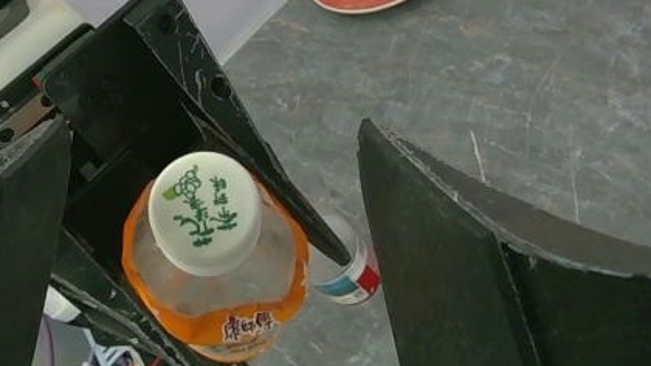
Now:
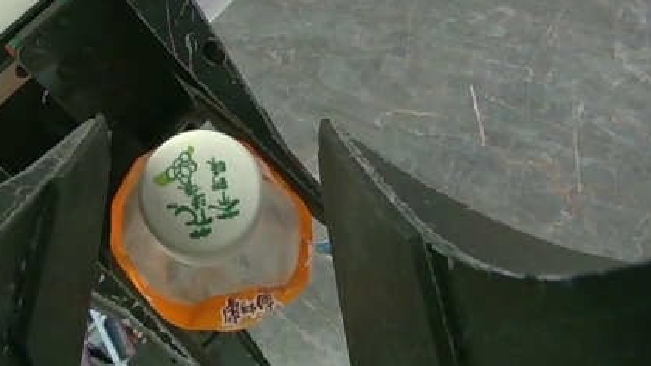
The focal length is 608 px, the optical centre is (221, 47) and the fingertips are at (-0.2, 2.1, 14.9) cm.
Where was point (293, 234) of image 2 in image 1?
[289, 254]
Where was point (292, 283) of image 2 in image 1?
[288, 300]
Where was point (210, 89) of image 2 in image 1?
[216, 121]
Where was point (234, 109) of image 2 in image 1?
[238, 139]
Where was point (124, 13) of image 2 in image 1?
[140, 50]
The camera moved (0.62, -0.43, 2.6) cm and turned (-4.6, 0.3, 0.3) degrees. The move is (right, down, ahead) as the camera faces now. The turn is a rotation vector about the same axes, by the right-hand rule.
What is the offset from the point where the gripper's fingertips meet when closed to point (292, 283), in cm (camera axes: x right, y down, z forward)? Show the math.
In image 1: (288, 300)
Lens distortion: small
Without the rotation = (288, 300) rotated by (4.6, -0.3, -0.3) degrees = (284, 244)
Parallax in y = 244 - 283 = -39 px
Pixels from centre = 244 - 47 = 197 px
Depth = (focal length × move down - pixels from centre × move ahead) / parallax = (608 × (-0.43) - 197 × 2.6) / (-39) = (-261.44 - 512.2) / (-39) = -773.64 / (-39) = 19.8 cm
Right of the camera = (x - centre x) × depth / focal length = (292 - 221) × 19.8 / 608 = 2.3 cm
Down from the camera = (y - centre y) × depth / focal length = (283 - 47) × 19.8 / 608 = 7.7 cm
Offset = (right, down, depth) - fingertips = (2.3, 7.7, 19.8) - (-0.2, 2.1, 14.9) = (2.5, 5.6, 4.9) cm
Between the fingers? no
